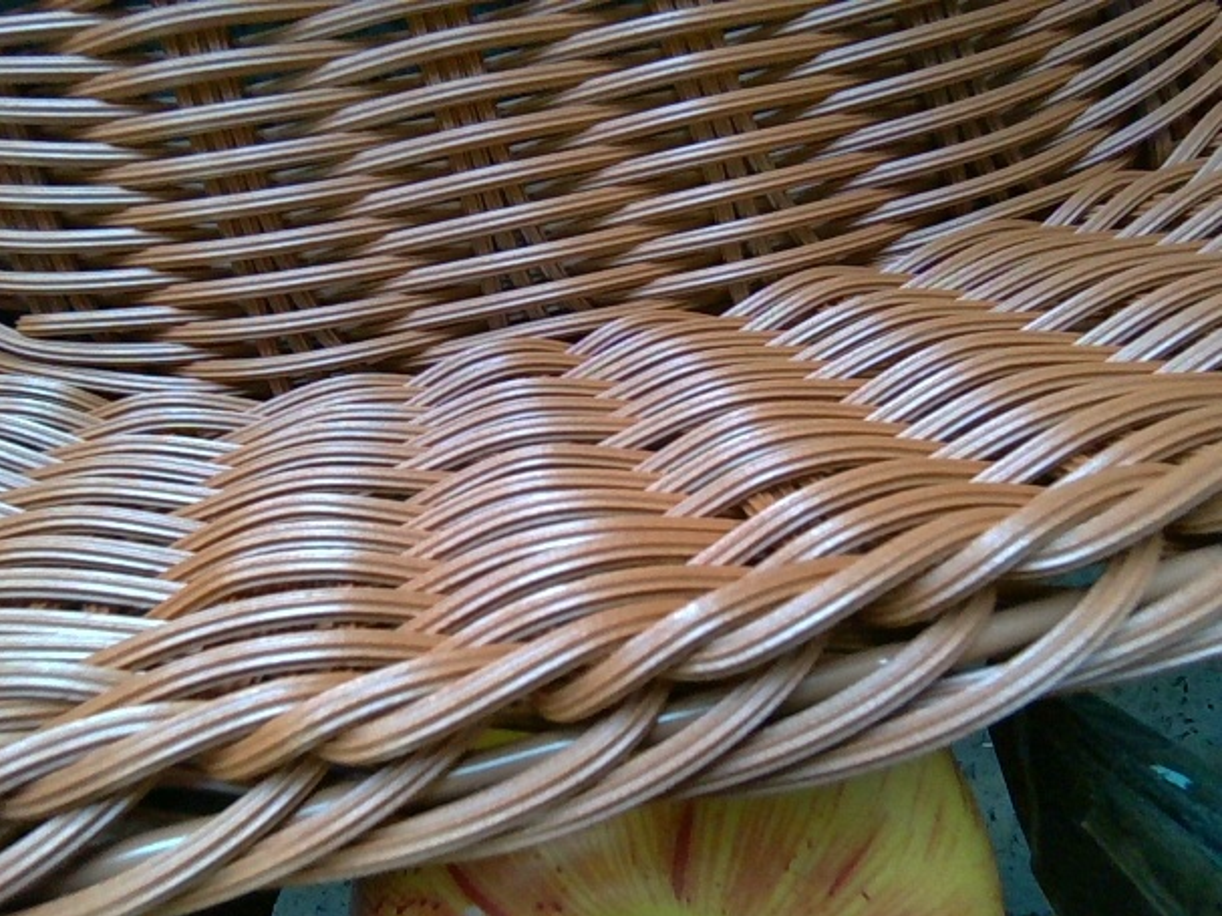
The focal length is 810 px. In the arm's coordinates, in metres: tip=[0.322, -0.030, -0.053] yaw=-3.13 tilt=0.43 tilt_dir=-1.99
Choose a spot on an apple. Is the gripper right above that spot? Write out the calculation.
Apple: pixel (866, 870)
Where the gripper would land: (647, 663)
Offset right in the image ≈ 0.012 m
Offset up in the image ≈ -0.009 m
Image right, in the arm's axes = (cos(yaw), sin(yaw)) = (cos(-3.13), sin(-3.13)) = (-1.000, -0.012)
Image up, in the arm's axes = (-sin(yaw), cos(yaw)) = (0.012, -1.000)
Move = offset right · image right + offset up · image up = 0.012 · (-1.000, -0.012) + (-0.009) · (0.012, -1.000) = (-0.012, 0.009) m
New position = tip + move = (0.322, -0.030) + (-0.012, 0.009) = (0.310, -0.021) m
Distance to move = √((-0.012)² + 0.009²) = 0.015 m
Lined up (within 0.02 m)? 0.015 < 0.02, so yes
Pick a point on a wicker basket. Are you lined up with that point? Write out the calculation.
Wicker basket: pixel (262, 196)
Where the gripper would land: (647, 663)
Offset right in the image ≈ -0.048 m
Offset up in the image ≈ 0.059 m
Image right, in the arm's axes = (cos(yaw), sin(yaw)) = (cos(-3.13), sin(-3.13)) = (-1.000, -0.012)
Image up, in the arm's axes = (-sin(yaw), cos(yaw)) = (0.012, -1.000)
Move = offset right · image right + offset up · image up = -0.048 · (-1.000, -0.012) + 0.059 · (0.012, -1.000) = (0.049, -0.058) m
New position = tip + move = (0.322, -0.030) + (0.049, -0.058) = (0.371, -0.088) m
Distance to move = √(0.049² + (-0.058)²) = 0.076 m
Lined up (within 0.02 m)? 0.076 ≥ 0.02, so no
